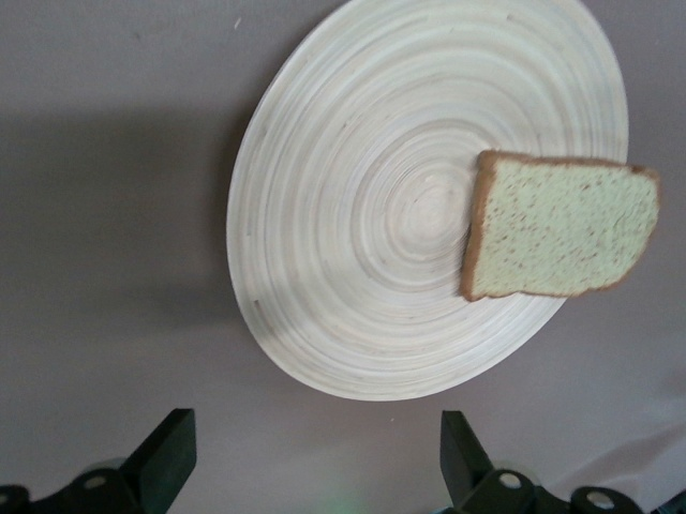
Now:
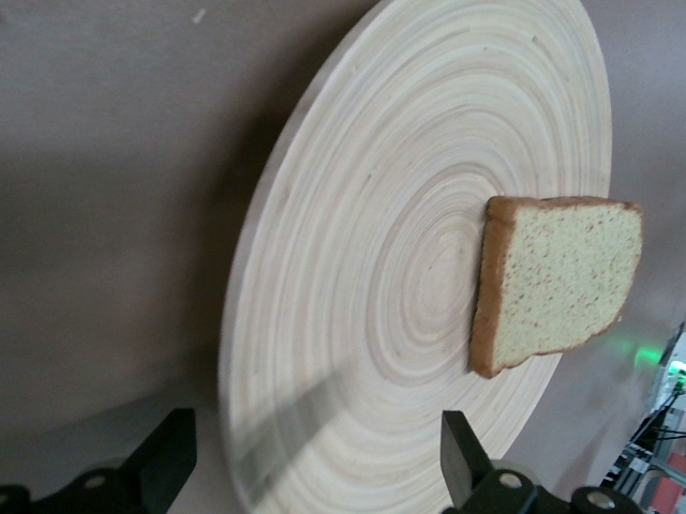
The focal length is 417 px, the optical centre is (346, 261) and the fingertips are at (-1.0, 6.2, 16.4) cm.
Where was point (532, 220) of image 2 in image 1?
[514, 172]
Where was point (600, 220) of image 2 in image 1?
[599, 180]
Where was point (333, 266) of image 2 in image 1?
[317, 183]
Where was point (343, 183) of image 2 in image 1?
[319, 127]
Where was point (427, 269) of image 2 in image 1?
[412, 201]
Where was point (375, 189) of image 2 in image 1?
[353, 134]
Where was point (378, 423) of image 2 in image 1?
[361, 307]
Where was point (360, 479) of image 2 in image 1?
[341, 340]
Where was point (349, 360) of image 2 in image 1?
[335, 255]
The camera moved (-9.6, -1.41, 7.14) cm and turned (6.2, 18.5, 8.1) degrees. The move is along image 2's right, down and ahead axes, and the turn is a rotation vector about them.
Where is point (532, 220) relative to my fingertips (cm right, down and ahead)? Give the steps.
In image 1: (514, 172)
Lens distortion: small
Without the rotation = (514, 172) rotated by (-6.2, -18.5, -8.1) degrees = (360, 211)
Disparity in x = 360 − 532 = -172 px
Pixels from centre = 360 − 346 = 14 px
Depth = (focal length × move right − pixels from centre × move ahead) ÷ disparity = (417 × (-9.6) − 14 × 7.14) ÷ (-172) = (-4003.2 − 99.96) ÷ (-172) = -4103.16 ÷ (-172) = 23.9 cm
Right of the camera = (x − centre x) × depth ÷ focal length = (532 − 346) × 23.9 ÷ 417 = 10.7 cm
Down from the camera = (y − centre y) × depth ÷ focal length = (220 − 261) × 23.9 ÷ 417 = -2.3 cm
Offset = (right, down, depth) − fingertips = (10.7, -2.3, 23.9) − (-1.0, 6.2, 16.4) = (11.7, -8.5, 7.5) cm
Between the fingers? no
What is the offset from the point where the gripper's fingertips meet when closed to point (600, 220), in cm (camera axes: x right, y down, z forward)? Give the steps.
In image 1: (599, 180)
Lens distortion: small
Without the rotation = (599, 180) rotated by (-6.2, -18.5, -8.1) degrees = (429, 212)
Disparity in x = 429 − 600 = -171 px
Pixels from centre = 429 − 346 = 83 px
Depth = (focal length × move right − pixels from centre × move ahead) ÷ disparity = (417 × (-9.6) − 83 × 7.14) ÷ (-171) = (-4003.2 − 592.62) ÷ (-171) = -4595.82 ÷ (-171) = 26.9 cm
Right of the camera ≈ 16.6 cm
Down from the camera ≈ -2.7 cm
Offset = (right, down, depth) − fingertips = (16.6, -2.7, 26.9) − (-1.0, 6.2, 16.4) = (17.6, -8.9, 10.5) cm
Between the fingers? no
